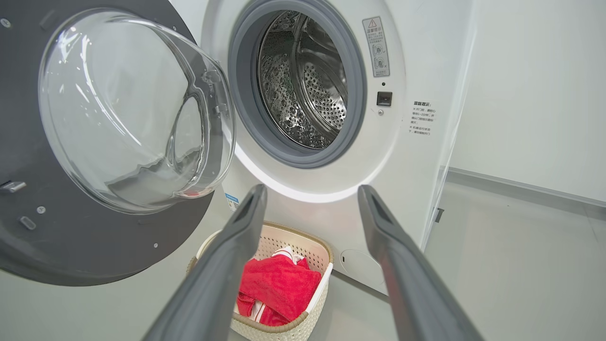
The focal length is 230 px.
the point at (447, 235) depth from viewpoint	0.682 metres.
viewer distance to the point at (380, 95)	0.334 metres.
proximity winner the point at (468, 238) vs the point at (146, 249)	The point at (146, 249).
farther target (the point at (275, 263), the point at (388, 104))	The point at (275, 263).
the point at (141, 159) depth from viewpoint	0.277 metres.
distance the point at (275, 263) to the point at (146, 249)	0.250 metres.
